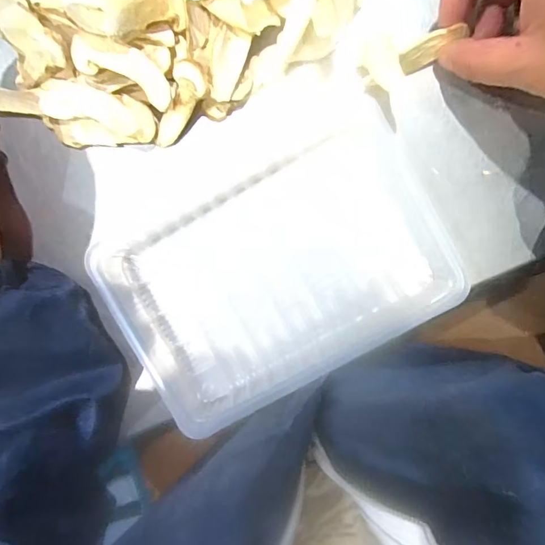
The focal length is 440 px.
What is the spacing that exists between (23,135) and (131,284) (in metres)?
0.125

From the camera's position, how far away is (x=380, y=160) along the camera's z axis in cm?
29.8

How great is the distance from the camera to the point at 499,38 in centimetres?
23.3

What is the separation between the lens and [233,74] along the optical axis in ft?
0.913

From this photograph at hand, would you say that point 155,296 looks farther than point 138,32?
Yes

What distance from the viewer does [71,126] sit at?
0.294 meters

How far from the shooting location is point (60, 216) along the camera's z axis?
0.999ft

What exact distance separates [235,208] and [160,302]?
0.275 feet

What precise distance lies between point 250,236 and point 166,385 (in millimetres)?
114

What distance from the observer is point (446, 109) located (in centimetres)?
29.1

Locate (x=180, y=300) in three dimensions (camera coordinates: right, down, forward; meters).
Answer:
(-0.064, 0.020, 0.309)

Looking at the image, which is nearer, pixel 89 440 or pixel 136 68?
pixel 136 68

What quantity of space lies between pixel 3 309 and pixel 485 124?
1.022 feet

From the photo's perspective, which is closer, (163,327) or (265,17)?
(265,17)

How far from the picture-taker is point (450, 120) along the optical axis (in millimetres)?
291

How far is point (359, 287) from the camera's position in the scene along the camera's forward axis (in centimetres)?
30.3

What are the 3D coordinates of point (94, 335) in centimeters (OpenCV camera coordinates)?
(-11.5, 4.0, 28.6)

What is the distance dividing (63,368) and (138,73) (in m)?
0.186

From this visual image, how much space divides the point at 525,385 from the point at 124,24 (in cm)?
29.2

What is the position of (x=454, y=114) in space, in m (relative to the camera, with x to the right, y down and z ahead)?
(0.119, -0.103, 0.291)

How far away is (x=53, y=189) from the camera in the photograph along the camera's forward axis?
0.304 m
